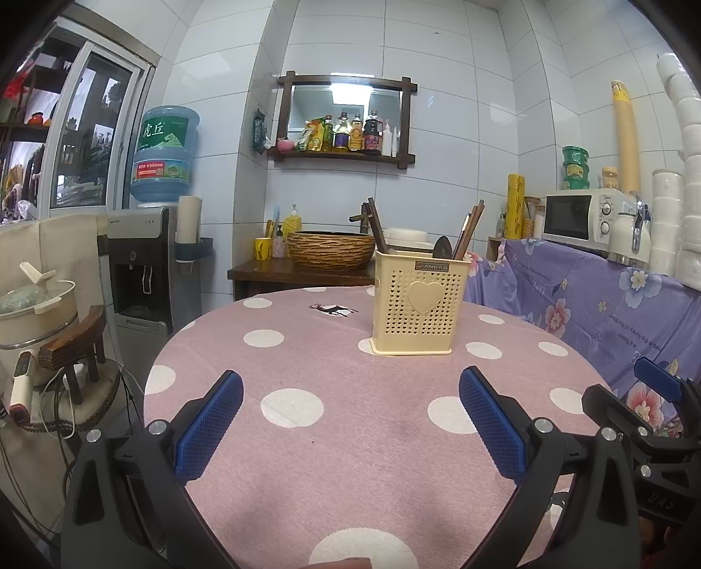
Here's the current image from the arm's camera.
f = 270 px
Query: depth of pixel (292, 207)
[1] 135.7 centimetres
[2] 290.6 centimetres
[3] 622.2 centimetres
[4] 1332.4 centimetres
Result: 1
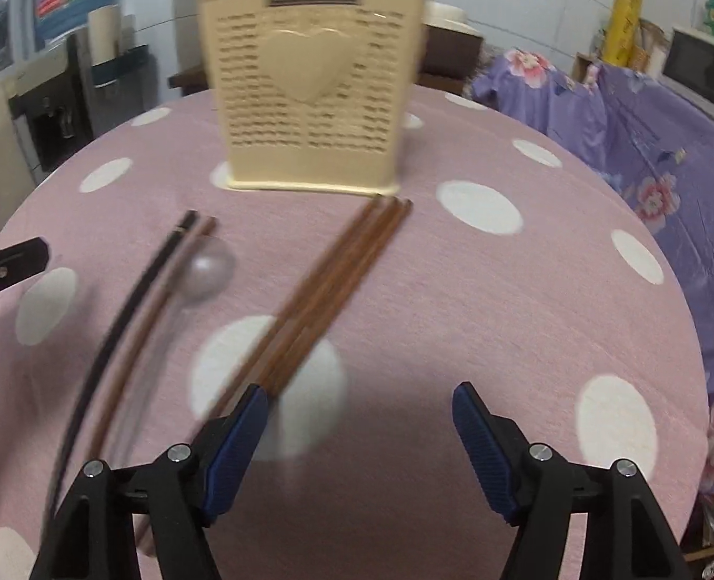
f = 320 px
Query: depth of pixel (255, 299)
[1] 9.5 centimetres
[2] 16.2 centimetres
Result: 2
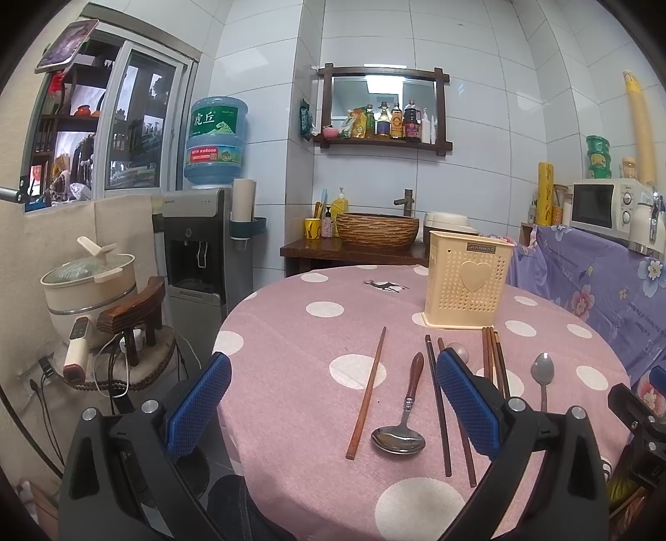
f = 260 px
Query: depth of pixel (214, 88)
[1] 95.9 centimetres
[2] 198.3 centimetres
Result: 1
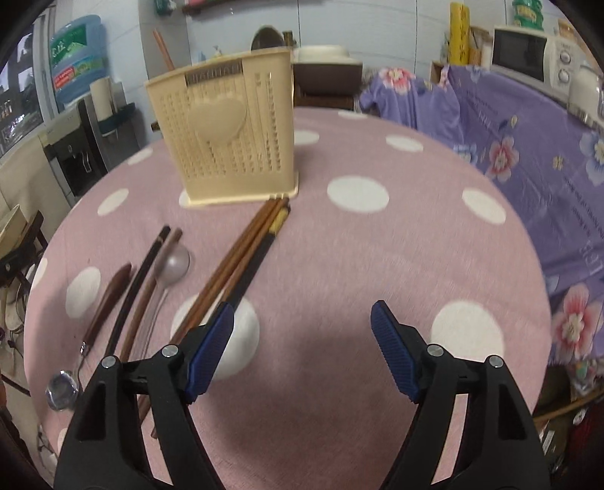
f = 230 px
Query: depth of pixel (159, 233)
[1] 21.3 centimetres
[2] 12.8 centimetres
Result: 1
